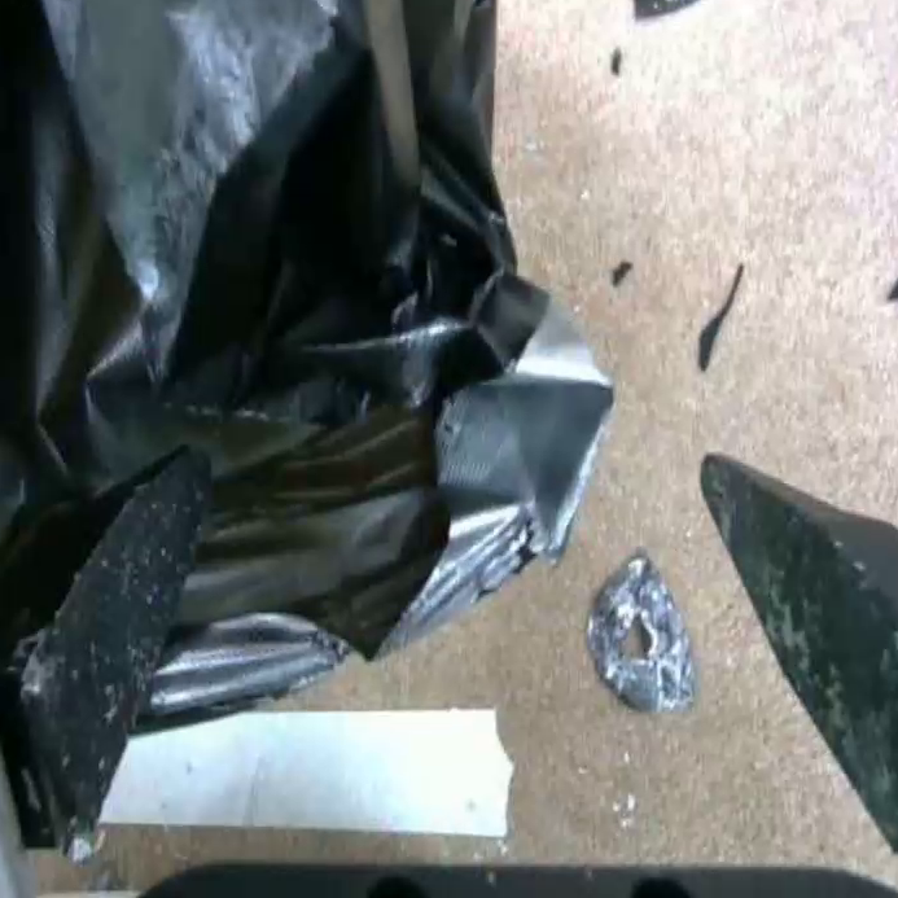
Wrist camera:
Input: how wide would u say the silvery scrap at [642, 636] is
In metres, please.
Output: 0.055 metres.
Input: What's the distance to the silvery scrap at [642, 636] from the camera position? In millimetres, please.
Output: 373 millimetres.
